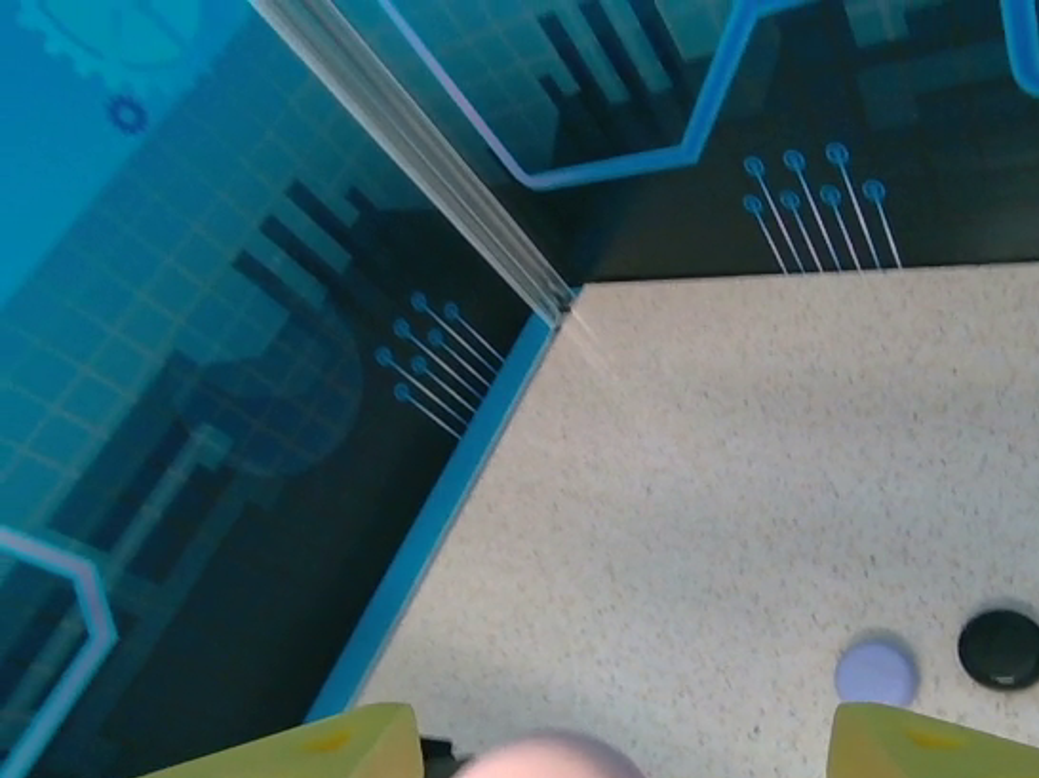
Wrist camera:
Operator: To slide the small round lavender case near (x=876, y=670) to the nearest side edge of the photo, which way should it move, left or right?
Robot: Right
Operator: If this photo were printed on thin paper and viewed from the printed side, on which side would the small round lavender case near (x=876, y=670) be: right or left?
Robot: Right
